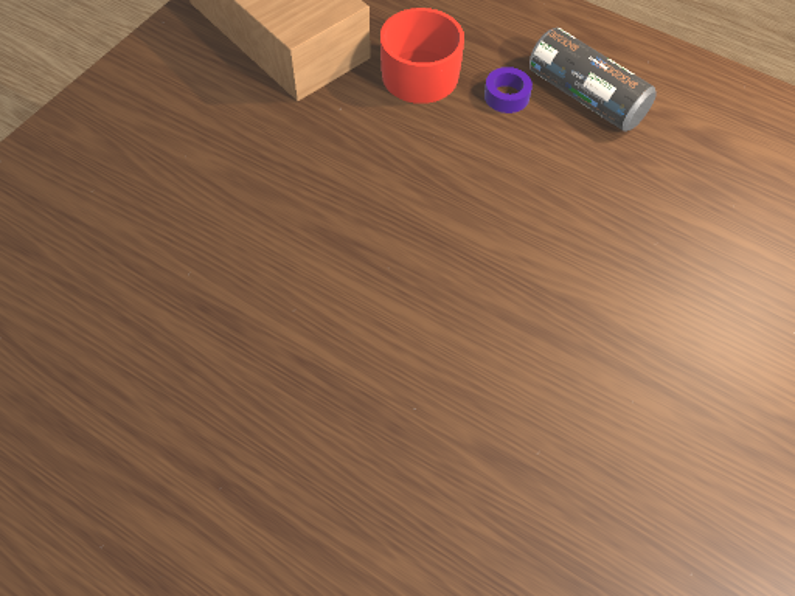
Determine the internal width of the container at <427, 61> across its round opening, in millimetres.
80

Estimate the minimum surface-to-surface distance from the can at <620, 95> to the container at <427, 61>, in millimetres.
75

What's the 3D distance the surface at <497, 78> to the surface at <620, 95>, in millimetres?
135

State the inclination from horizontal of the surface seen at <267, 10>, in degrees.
0

